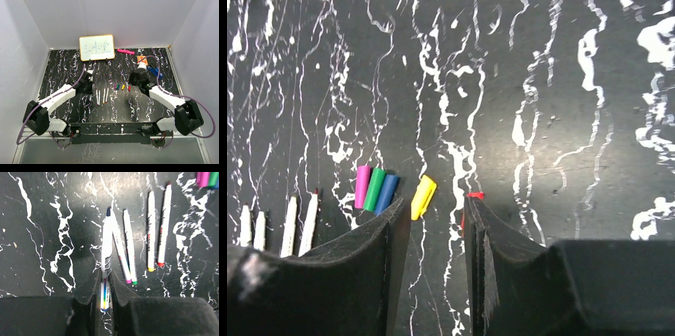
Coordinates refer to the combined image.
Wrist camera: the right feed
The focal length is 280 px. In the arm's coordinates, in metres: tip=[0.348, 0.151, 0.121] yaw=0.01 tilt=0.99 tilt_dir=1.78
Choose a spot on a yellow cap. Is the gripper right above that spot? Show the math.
Yellow cap: pixel (423, 196)
Spot straight below the gripper: (472, 198)
Gap right in the image: about -0.043 m
Gap up in the image: about 0.001 m
Image right, in the arm's axes = (cos(yaw), sin(yaw)) = (cos(0.01), sin(0.01)) = (1.000, 0.010)
Image up, in the arm's axes = (-sin(yaw), cos(yaw)) = (-0.010, 1.000)
Move = gap right * image right + gap up * image up = -0.043 * (1.000, 0.010) + 0.001 * (-0.010, 1.000) = (-0.043, 0.001) m
New position = tip + move = (0.348, 0.151) + (-0.043, 0.001) = (0.305, 0.152) m
Length of the move = sqrt((-0.043)^2 + 0.001^2) = 0.043 m
Lined up (within 0.02 m)? 0.043 >= 0.02, so no
